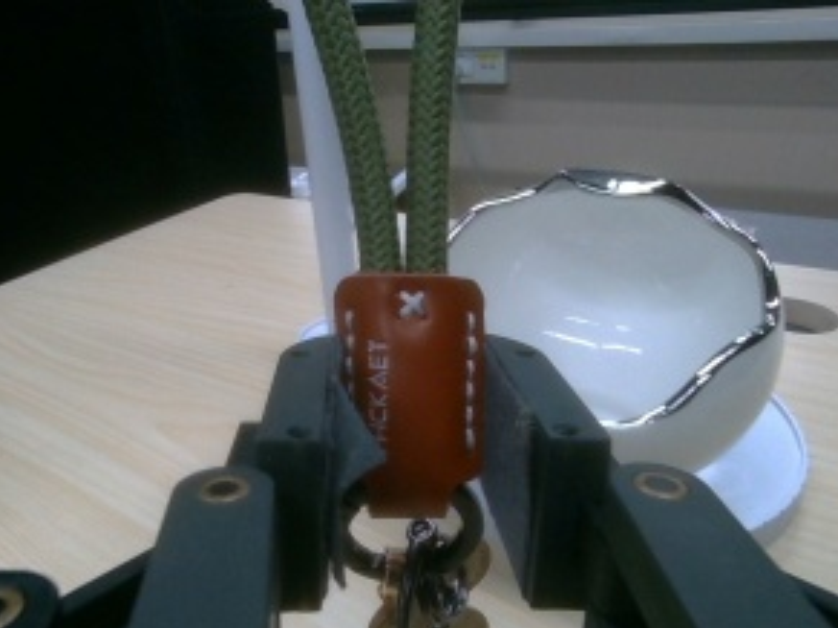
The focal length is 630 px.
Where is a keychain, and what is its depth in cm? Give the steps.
Pixel: (410, 393)
Opposite edges: (344, 346), (482, 336)
Apparent size = sqrt((482 - 344)**2 + (346 - 336)**2) = 138 px
True size ~ 1.8 cm
Distance = focal length * true size / apparent size = 630 * 1.8 / 138 = 8.2 cm
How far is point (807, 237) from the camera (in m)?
1.47
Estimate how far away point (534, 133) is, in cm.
159.0
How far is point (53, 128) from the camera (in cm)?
102.9
